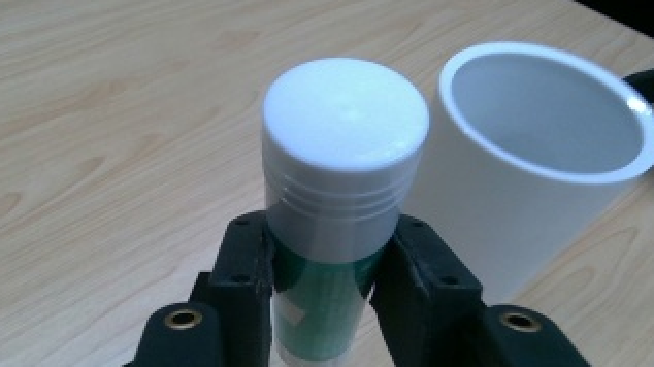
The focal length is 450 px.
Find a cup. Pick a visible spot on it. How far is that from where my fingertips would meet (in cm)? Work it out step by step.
Where the fingertips would meet: at (321, 248), depth ≈ 11.2 cm
Cup: at (545, 139), depth ≈ 21.5 cm
Ahead = object depth − fingertip depth = 21.5 − 11.2 = 10.3 cm
Right of the fingertips ≈ 11.9 cm
Down from the fingertips ≈ -4.7 cm
Straight-line distance = √(ahead² + right² + down²) = √(10.3² + 11.9² + (-4.7)²) = 16.4 cm
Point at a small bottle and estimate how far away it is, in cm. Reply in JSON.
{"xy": [345, 114], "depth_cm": 7.0}
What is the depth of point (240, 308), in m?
0.075
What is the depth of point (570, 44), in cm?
38.3
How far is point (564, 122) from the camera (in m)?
0.206
